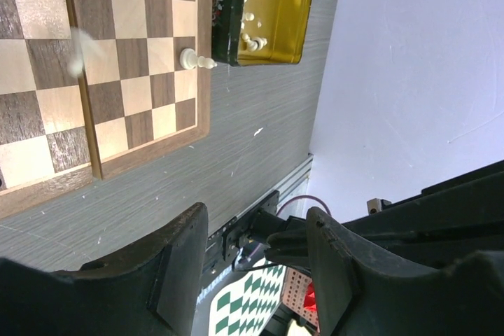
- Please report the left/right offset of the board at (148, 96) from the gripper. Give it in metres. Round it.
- Left 0.10m
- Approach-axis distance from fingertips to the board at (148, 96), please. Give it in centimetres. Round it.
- 14cm
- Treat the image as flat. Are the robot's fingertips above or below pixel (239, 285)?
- Above
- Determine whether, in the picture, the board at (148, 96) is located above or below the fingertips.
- Above
